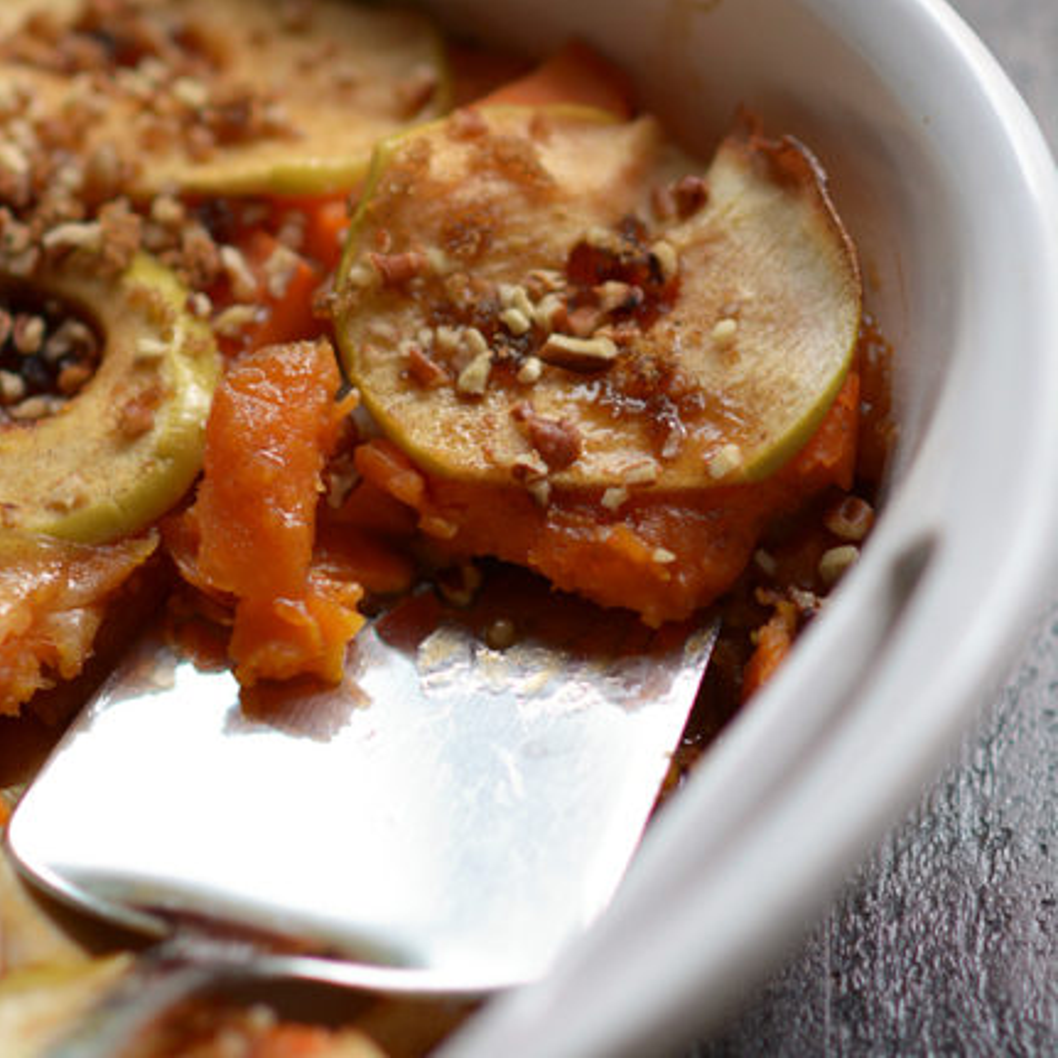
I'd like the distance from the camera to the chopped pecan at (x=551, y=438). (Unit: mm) About 282 millimetres.
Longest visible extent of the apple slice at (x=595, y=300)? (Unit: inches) About 2.6 inches.
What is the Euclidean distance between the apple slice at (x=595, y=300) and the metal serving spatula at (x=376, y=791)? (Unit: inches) About 2.7 inches.
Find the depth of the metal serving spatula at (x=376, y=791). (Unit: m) About 0.275 metres.
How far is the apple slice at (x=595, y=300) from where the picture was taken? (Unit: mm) About 296 millimetres.
